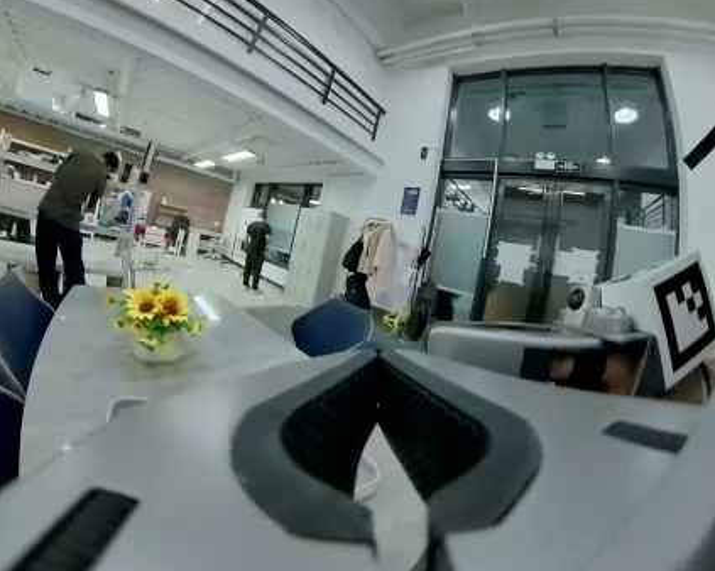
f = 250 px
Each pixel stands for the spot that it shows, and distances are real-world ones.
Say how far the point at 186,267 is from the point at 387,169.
Best guess: 4.84 m.
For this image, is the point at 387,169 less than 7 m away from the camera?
Yes.
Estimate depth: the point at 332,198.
Roughly 4.86 m.
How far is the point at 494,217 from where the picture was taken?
Around 3.31 m.
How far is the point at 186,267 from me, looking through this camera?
Somewhere near 5.26 m.
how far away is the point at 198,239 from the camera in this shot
Estimated at 6.48 m.
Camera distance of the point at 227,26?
Close to 1.77 m.
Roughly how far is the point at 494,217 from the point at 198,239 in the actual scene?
Straight line: 7.17 m.
